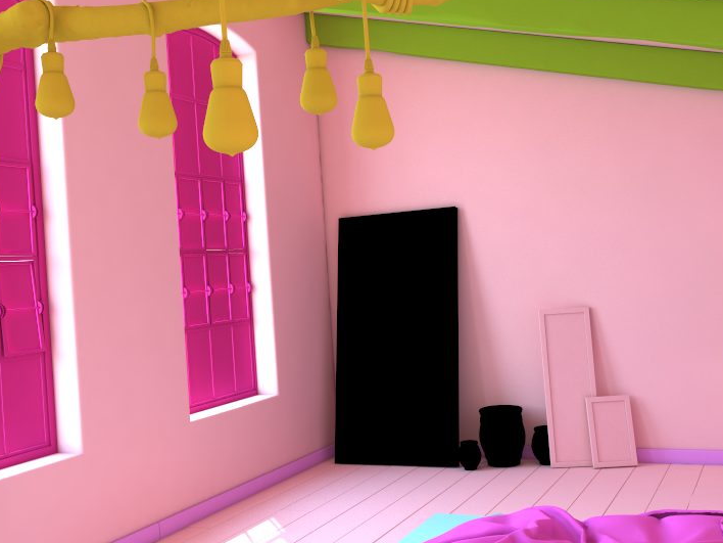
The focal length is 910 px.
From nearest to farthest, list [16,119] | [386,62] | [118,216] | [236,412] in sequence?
[16,119] < [118,216] < [236,412] < [386,62]

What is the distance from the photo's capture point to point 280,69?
7936 mm

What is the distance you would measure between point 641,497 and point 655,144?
2.78 m

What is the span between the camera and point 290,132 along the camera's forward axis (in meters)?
8.04

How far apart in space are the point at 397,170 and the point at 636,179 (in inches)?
82.7

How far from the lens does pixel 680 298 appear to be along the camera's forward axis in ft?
23.6

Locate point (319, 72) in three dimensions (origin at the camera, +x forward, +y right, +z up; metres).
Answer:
(2.42, -0.11, 0.53)

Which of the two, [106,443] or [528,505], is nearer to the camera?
[106,443]

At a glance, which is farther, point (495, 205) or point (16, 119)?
point (495, 205)

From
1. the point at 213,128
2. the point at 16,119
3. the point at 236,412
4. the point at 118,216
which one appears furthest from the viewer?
the point at 236,412

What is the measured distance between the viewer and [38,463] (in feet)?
17.3

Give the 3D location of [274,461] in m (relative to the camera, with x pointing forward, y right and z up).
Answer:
(7.48, -0.72, -1.56)

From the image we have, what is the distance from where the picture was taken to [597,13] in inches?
220

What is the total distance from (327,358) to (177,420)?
2306mm

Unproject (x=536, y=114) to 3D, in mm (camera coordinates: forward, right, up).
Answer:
(7643, 1482, 1331)

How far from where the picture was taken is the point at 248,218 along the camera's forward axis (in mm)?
7669

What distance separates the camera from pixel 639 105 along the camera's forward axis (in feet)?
23.9

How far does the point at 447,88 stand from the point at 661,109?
1.83m

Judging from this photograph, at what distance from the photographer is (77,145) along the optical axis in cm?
560

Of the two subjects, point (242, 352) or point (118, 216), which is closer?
point (118, 216)

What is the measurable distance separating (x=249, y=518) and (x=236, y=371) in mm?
1393

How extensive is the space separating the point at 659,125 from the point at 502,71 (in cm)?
140

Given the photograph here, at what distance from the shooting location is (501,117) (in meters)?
7.77
